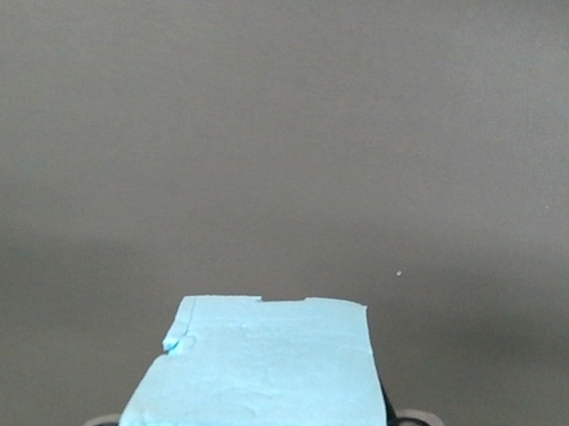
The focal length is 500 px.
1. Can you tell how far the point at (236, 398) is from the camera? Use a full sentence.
The estimated depth of the point at (236, 398) from the camera is 0.123 meters.
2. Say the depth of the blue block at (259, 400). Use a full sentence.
From the look of it, the blue block at (259, 400) is 0.122 meters from the camera.
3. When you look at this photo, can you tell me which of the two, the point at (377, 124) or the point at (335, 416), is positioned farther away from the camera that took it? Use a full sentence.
Measured from the camera, the farther of the point at (377, 124) and the point at (335, 416) is the point at (377, 124).
